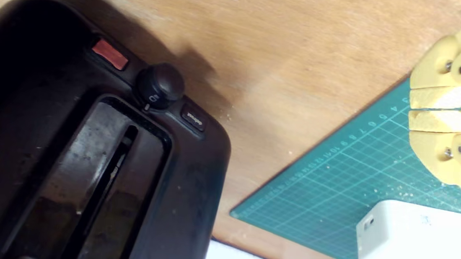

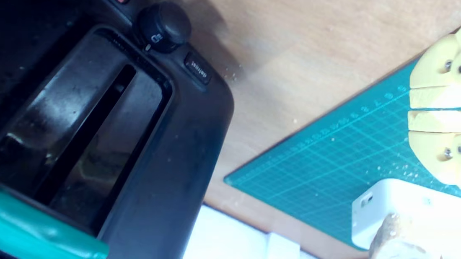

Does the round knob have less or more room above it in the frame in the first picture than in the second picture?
more

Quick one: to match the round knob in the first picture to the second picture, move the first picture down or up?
up

